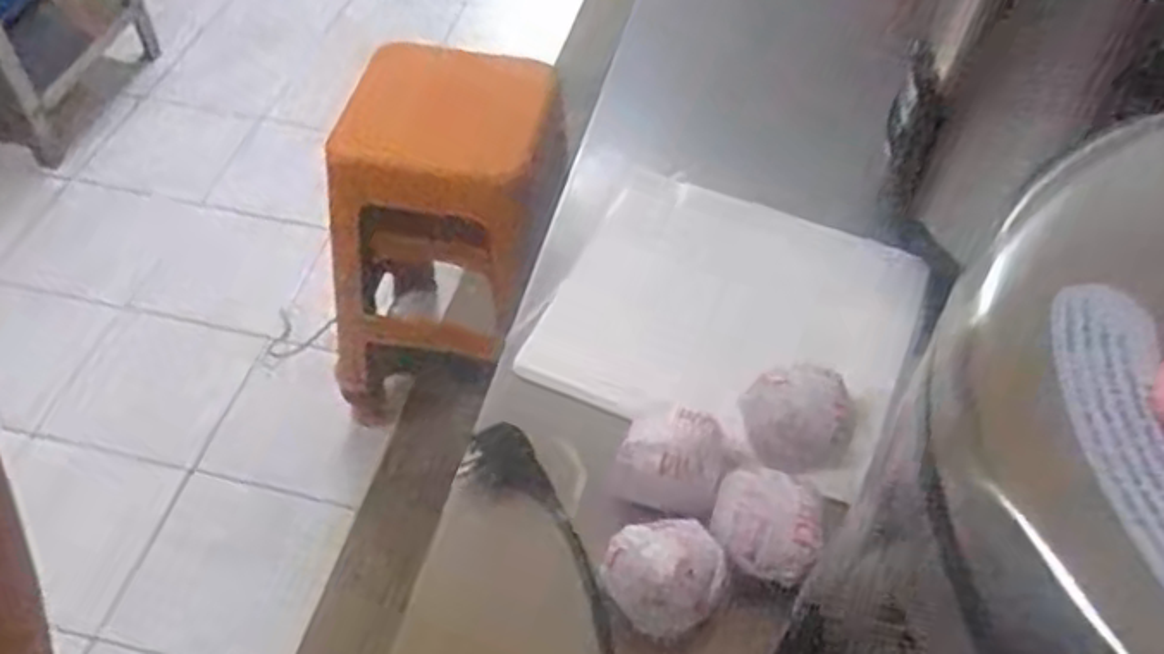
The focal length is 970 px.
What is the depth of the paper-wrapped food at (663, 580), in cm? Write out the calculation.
Edges: (599, 578), (728, 578)
True size ≈ 8.0 cm
Size in the image = 728 − 599 = 129 px
Depth = focal length × true size / size in the image = 970 × 8.0 / 129 = 60.2 cm
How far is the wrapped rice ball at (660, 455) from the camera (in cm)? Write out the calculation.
Edges: (620, 443), (722, 474)
True size ≈ 7.2 cm
Size in the image = √((722 − 620)² + (474 − 443)²) = 107 px
Depth = focal length × true size / size in the image = 970 × 7.2 / 107 = 65.3 cm
